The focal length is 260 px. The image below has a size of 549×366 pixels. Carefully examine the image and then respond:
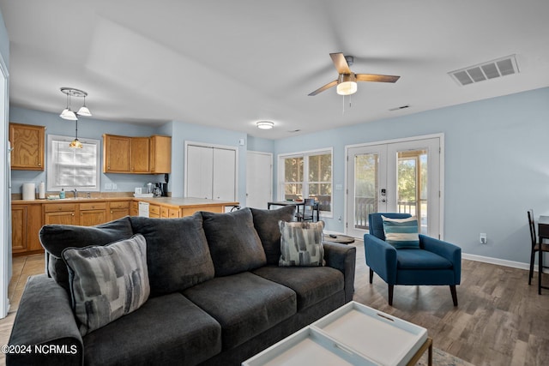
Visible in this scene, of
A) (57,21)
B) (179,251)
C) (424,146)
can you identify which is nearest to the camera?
(179,251)

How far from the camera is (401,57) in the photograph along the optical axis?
8.82ft

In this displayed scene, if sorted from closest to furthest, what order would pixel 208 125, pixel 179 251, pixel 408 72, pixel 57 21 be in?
pixel 179 251, pixel 57 21, pixel 408 72, pixel 208 125

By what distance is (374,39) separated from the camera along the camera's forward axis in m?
2.37

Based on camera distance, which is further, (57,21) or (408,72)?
(408,72)

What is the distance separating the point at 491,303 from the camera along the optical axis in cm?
264

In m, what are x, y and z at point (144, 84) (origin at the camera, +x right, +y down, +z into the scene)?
(-1.78, -1.35, 3.50)

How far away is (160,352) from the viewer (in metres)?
1.17

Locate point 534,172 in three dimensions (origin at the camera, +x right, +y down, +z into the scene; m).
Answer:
(3.66, -0.14, 3.59)

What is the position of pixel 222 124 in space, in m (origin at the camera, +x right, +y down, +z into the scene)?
(-1.19, -1.34, 5.86)

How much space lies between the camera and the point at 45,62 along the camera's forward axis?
289 cm

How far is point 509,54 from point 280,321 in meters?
3.38

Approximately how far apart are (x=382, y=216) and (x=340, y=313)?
1961 millimetres

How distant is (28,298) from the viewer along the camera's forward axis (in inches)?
50.4

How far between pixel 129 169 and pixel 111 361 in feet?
17.3

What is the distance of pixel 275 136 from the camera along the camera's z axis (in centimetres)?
729

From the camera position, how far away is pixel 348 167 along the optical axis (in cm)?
585

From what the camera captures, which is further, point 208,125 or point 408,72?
point 208,125

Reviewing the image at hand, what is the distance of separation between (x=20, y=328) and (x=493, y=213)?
17.3ft

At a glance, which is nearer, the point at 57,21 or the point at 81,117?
the point at 57,21

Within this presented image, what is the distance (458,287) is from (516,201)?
1.79 m

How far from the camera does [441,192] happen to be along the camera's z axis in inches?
175

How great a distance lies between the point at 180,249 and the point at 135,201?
417 cm
